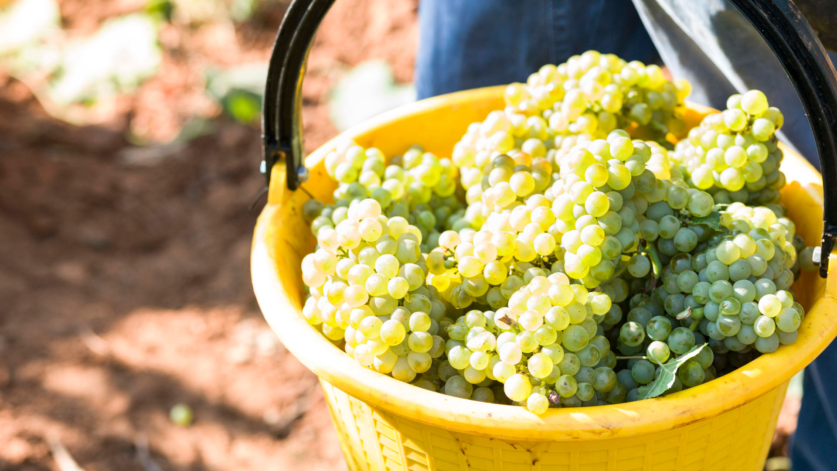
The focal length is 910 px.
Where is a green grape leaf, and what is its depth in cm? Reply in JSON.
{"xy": [667, 374], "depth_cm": 49.6}
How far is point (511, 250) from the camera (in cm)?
54.1
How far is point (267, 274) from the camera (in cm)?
58.6
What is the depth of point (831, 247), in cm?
52.8
